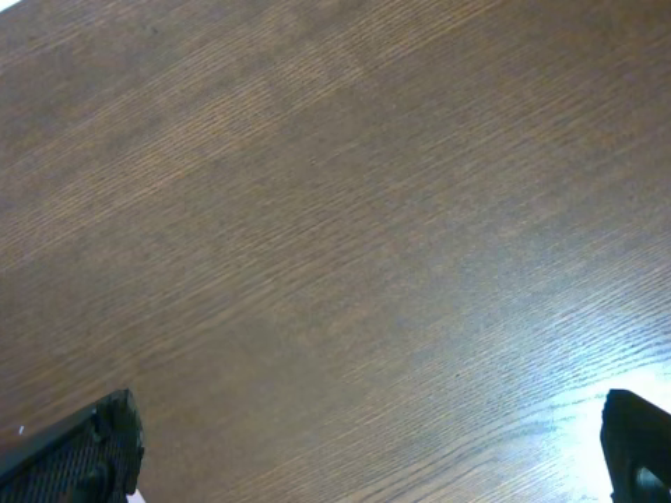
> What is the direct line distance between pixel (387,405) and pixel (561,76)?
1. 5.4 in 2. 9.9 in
2
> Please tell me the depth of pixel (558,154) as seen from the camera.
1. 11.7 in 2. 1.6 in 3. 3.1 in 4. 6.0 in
1
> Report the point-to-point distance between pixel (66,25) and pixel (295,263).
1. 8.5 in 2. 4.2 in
1
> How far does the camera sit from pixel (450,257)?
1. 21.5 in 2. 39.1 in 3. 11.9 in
3
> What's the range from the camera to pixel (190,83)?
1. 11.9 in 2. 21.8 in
1
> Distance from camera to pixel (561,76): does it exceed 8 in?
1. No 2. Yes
2
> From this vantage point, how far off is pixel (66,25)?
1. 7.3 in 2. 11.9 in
2
